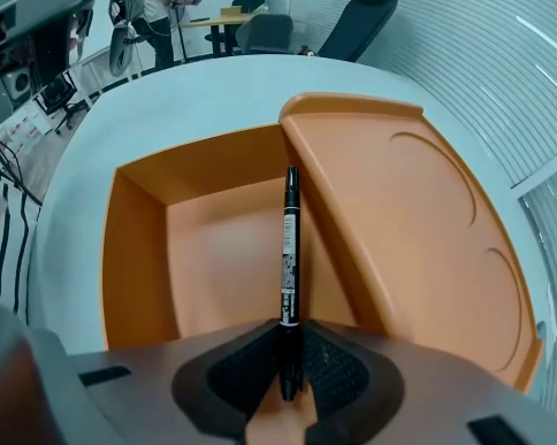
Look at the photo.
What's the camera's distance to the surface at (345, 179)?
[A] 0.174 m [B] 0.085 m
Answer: B
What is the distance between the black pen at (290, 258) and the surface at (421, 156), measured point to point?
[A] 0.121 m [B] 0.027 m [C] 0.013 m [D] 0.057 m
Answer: A
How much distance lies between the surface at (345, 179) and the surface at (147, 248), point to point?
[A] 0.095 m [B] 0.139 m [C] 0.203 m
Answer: B
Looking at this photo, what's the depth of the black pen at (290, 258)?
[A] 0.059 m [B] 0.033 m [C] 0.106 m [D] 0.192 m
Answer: C
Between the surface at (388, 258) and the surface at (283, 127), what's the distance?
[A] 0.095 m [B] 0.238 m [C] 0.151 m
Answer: A
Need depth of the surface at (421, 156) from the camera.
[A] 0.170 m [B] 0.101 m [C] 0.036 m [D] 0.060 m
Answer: B
